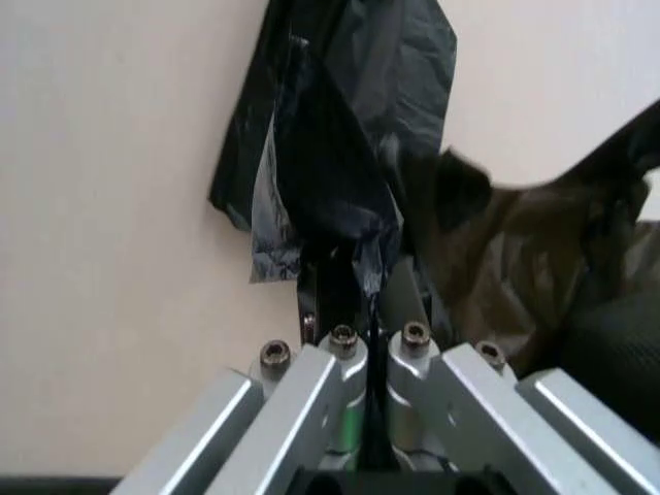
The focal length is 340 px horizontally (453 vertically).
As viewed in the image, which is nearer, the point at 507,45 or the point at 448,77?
the point at 448,77

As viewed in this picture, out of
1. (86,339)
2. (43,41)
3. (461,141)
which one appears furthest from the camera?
(461,141)

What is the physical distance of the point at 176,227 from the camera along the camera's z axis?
468mm

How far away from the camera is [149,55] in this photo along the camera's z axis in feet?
1.364

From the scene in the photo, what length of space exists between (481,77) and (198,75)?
0.523 metres

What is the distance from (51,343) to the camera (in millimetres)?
426

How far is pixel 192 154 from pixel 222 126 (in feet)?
0.165

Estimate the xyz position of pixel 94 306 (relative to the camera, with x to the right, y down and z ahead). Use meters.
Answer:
(-0.312, 0.057, 0.441)

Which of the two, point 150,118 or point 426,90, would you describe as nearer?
point 150,118

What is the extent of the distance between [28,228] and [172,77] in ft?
0.715

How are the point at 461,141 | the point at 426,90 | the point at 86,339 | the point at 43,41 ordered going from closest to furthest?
the point at 43,41
the point at 86,339
the point at 426,90
the point at 461,141

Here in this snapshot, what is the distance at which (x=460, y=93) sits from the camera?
638 millimetres

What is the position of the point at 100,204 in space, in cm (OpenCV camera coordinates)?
(-29.1, -4.3, 42.2)

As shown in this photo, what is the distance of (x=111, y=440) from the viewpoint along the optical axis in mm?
481

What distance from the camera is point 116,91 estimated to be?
40.8 centimetres

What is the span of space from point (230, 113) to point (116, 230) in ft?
0.626

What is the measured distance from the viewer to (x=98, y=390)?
1.512 ft

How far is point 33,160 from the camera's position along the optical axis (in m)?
0.385

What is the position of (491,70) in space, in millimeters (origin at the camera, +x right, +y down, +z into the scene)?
(322, -266, 662)

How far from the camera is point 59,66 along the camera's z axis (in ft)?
1.247

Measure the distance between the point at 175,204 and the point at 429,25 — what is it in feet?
1.400

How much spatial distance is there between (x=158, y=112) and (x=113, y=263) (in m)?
0.160

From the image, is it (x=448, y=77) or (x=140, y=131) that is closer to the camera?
(x=140, y=131)
